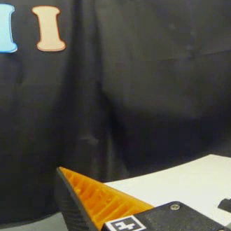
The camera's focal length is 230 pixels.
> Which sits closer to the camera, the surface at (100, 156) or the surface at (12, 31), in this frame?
The surface at (12, 31)
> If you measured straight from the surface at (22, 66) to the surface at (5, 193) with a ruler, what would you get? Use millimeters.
About 712 mm
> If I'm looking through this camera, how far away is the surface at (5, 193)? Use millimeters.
About 955 mm
